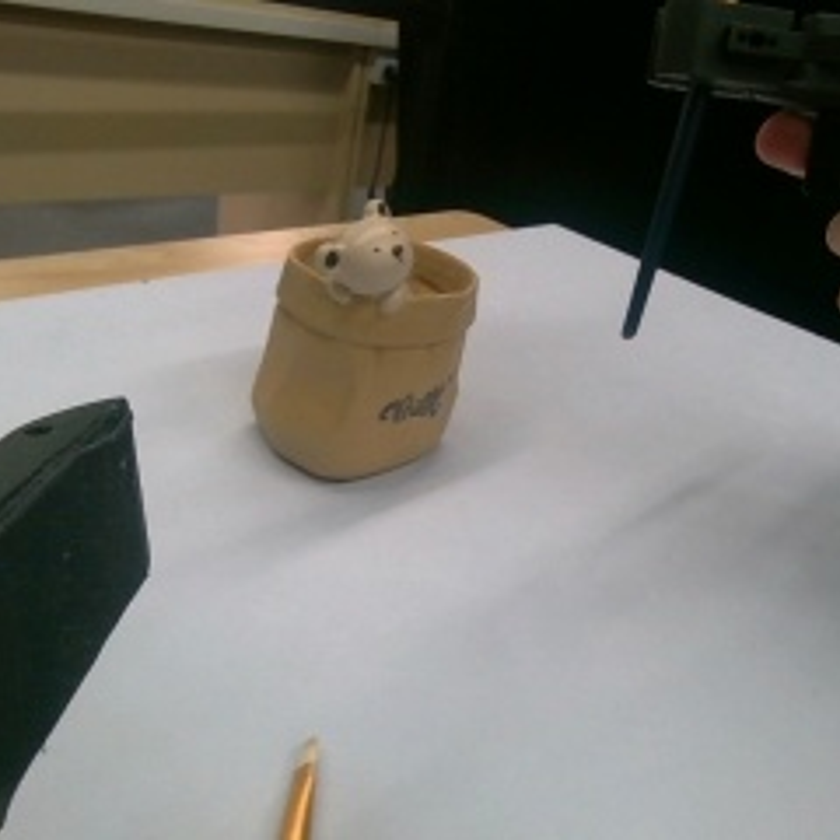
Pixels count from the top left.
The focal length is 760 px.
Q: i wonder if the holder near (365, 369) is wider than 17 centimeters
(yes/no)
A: no
